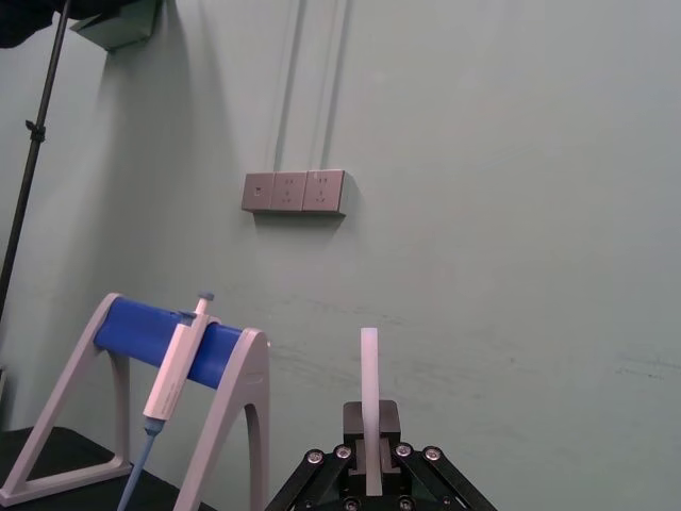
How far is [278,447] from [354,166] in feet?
1.991

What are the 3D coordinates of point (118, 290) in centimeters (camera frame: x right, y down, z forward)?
(-66.8, 8.2, 123.0)

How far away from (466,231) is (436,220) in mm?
59

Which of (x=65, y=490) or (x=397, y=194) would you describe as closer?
(x=65, y=490)

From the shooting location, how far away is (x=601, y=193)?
64.1 centimetres

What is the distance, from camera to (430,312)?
75.2 cm

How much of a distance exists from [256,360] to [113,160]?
1.174 meters

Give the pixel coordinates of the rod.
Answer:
(369, 399)

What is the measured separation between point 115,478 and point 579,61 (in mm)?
982

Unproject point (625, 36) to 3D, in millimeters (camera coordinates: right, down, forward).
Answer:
(440, -354, 652)

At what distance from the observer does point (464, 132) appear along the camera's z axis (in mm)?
762

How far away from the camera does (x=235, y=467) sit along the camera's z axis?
914 millimetres

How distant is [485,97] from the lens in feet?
2.460

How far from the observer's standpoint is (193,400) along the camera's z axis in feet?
3.314

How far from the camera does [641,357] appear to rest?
1.931 feet

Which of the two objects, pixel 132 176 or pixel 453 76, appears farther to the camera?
pixel 132 176

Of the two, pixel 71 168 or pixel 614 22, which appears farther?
pixel 71 168

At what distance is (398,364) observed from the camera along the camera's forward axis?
2.517 ft
